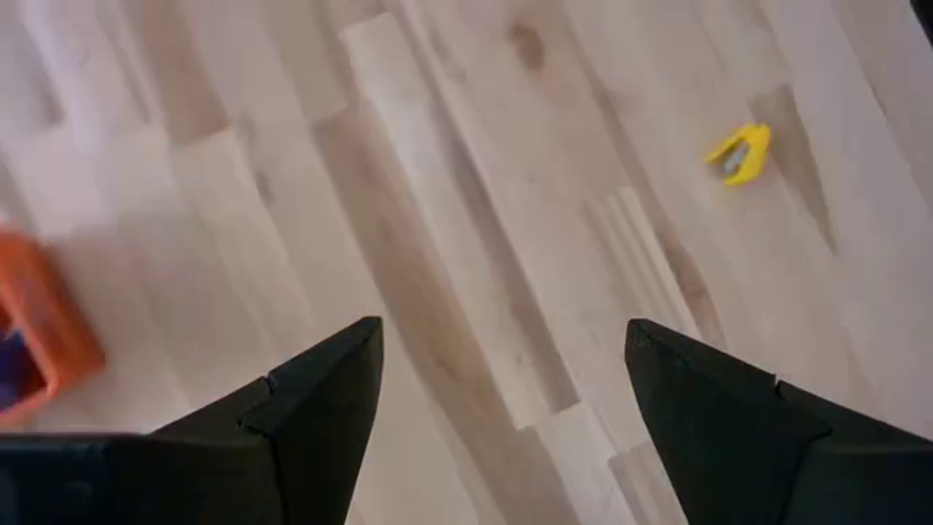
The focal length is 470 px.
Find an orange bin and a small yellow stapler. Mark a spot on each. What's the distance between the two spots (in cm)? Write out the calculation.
Orange bin: at (40, 315), depth: about 24.5 cm
Small yellow stapler: at (739, 153), depth: about 29.8 cm
Difference across the image: about 40.9 cm
Depth difference = 29.8 - 24.5 = 5.3 cm
Total distance = sqrt(difference across the image^2 + depth difference^2) = sqrt(40.9^2 + 5.3^2) = 41.2 cm
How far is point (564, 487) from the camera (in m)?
0.29
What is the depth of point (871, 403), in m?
0.31
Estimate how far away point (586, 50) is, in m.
0.31
